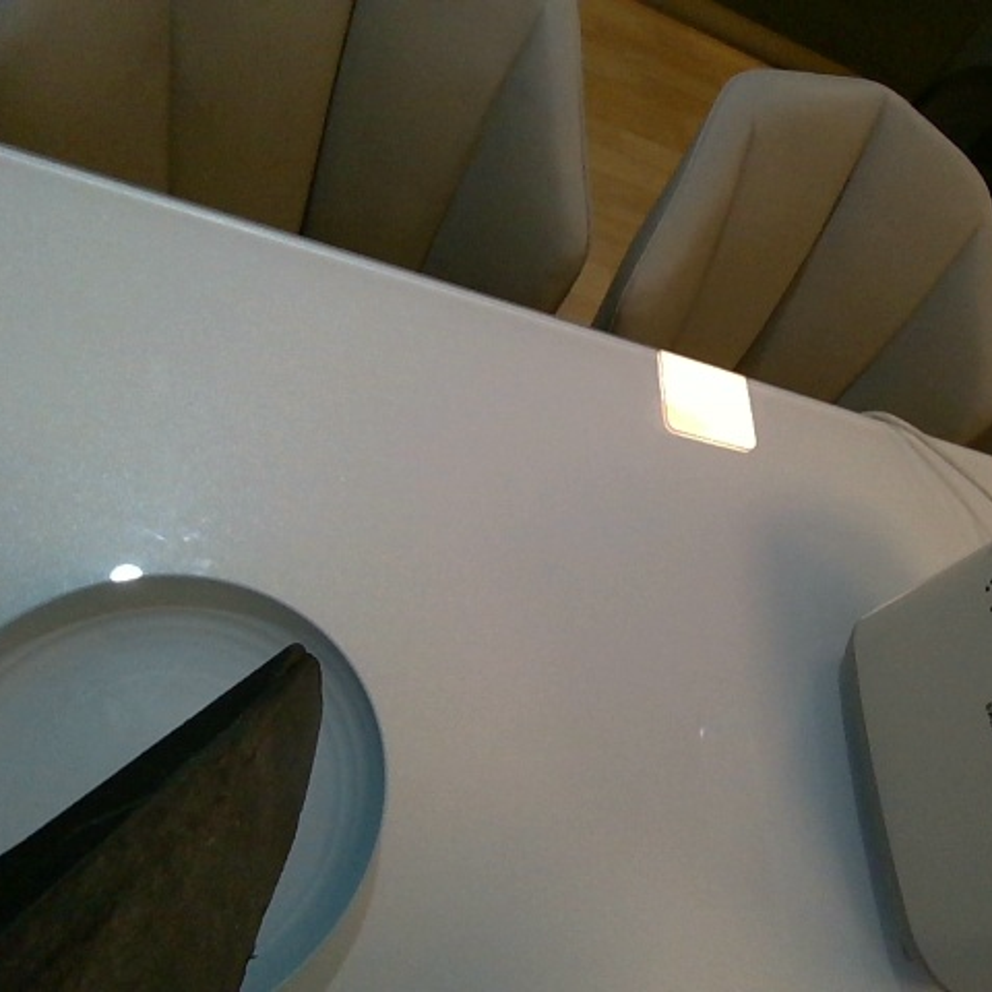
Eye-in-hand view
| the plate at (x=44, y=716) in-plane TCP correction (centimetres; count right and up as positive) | [-25.1, -19.8] |
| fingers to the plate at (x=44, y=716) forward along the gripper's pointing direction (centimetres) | 19.6 |
